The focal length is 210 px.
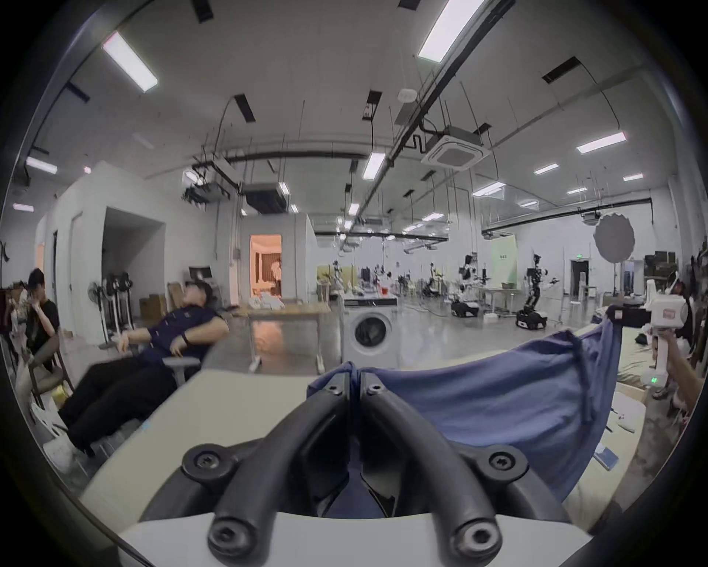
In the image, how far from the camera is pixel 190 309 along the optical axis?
1216 mm

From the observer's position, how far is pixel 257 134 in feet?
15.94

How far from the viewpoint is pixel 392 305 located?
2208 millimetres

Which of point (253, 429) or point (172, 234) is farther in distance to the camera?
point (172, 234)

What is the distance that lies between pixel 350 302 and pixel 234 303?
5.49m

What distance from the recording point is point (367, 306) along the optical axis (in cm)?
216.3

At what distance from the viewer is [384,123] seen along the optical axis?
15.569 ft

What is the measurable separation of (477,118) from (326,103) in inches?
159.84

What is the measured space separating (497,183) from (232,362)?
6686 millimetres

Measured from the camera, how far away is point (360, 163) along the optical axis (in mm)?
7197

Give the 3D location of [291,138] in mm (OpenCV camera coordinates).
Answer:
(-1979, -4534, 5336)

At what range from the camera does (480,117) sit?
377.6 centimetres

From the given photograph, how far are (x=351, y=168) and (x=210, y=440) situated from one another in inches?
345.14

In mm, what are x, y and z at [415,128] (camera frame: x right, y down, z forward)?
(1062, -2724, 2913)

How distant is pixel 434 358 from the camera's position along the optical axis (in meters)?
2.61

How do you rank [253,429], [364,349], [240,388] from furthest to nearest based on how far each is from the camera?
[364,349] → [240,388] → [253,429]

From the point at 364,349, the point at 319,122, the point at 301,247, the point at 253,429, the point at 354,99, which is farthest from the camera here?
the point at 301,247

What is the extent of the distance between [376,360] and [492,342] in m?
2.23

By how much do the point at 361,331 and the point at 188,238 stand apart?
5570mm

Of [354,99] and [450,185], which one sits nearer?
[354,99]

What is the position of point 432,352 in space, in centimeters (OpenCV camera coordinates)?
(115.2, 100.6, 283.9)

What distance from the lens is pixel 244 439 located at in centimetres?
50.5

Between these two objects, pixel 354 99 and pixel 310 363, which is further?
pixel 354 99
